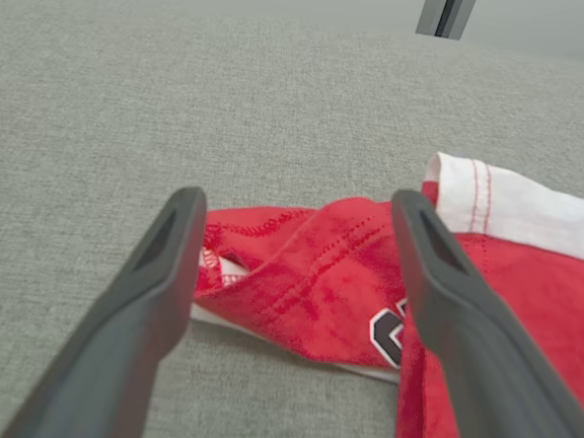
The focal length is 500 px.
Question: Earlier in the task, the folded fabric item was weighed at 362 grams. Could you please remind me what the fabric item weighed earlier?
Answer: It weighed 362 grams.

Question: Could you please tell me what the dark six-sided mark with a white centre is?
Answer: A logo

Question: Estimate the distance between the camera and the dark logo seen at (x=385, y=338). Give it in cm. Round it.
Answer: 16

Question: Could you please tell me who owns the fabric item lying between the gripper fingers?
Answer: I'm sorry, but I can't tell who owns it from the photo.

Question: Need to know the nearer one: the surface at (x=297, y=53) or the surface at (x=405, y=29).
Answer: surface at (x=297, y=53)

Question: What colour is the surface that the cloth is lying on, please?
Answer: The surface is grey.

